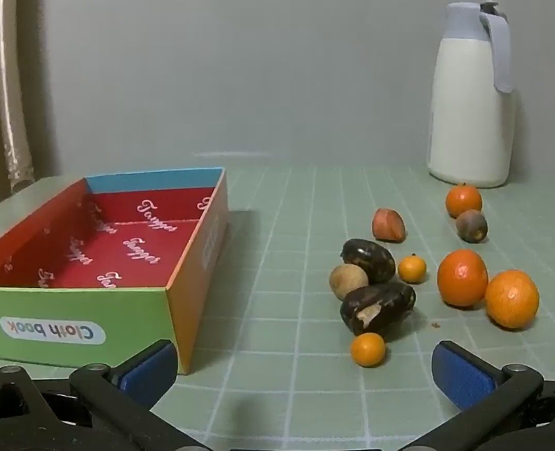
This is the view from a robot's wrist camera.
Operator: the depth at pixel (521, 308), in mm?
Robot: 206 mm
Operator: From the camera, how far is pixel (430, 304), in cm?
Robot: 25.7 cm
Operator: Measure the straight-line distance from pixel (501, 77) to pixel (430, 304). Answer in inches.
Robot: 12.6 in
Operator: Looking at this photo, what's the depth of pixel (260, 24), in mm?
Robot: 583 mm
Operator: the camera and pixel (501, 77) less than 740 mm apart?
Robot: Yes
